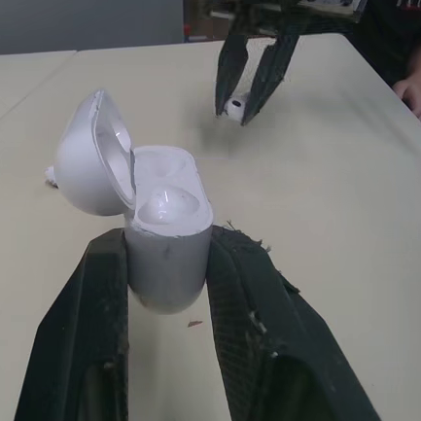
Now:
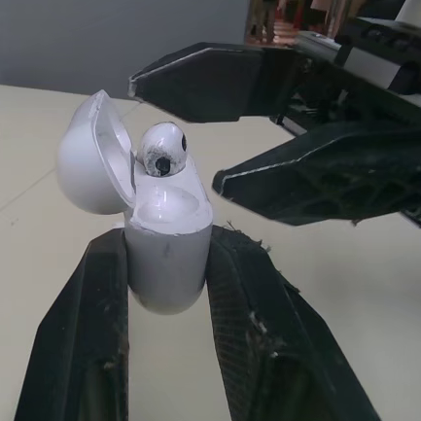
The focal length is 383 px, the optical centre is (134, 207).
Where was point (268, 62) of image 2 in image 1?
moved
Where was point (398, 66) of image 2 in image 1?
out of view
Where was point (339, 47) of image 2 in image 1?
out of view
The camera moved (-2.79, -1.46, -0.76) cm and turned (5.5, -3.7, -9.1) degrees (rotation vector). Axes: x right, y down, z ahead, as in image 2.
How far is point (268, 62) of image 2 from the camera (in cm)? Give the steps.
Match in image 1: it moved, so can't triangulate
Depth ≈ 13.5 cm
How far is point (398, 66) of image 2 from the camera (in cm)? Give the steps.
Match in image 1: out of view, so can't triangulate
Depth ≈ 11.3 cm
